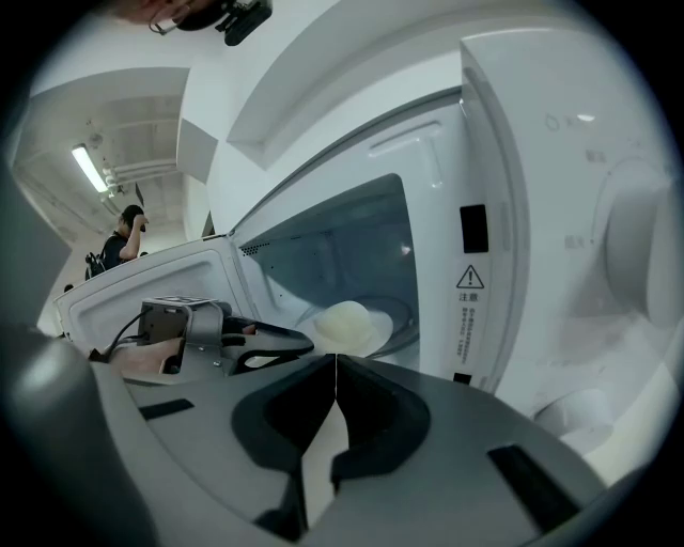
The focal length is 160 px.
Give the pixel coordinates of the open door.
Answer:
(160, 278)

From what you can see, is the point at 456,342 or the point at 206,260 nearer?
the point at 456,342

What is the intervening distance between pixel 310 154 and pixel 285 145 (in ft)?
0.495

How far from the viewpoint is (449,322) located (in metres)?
0.080

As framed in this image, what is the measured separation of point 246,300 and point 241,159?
0.626 m

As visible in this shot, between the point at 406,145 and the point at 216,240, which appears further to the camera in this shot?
the point at 216,240

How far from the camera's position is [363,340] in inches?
8.17

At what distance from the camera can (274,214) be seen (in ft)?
0.491

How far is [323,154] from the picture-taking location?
0.305 feet

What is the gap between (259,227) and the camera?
0.178 m

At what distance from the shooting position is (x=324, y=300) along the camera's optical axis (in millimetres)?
394

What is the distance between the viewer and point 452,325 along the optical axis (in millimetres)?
79

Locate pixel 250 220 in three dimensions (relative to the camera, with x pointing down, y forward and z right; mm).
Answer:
(-67, 187, -117)

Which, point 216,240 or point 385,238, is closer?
point 216,240

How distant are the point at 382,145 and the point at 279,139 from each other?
66.4cm

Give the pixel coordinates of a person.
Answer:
(123, 240)

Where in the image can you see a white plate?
[379,327]

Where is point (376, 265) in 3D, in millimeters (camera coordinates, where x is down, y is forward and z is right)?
(-18, 374, 82)

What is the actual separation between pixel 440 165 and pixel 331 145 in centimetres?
6.5

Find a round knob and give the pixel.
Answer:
(630, 245)

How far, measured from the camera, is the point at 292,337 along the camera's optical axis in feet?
0.615
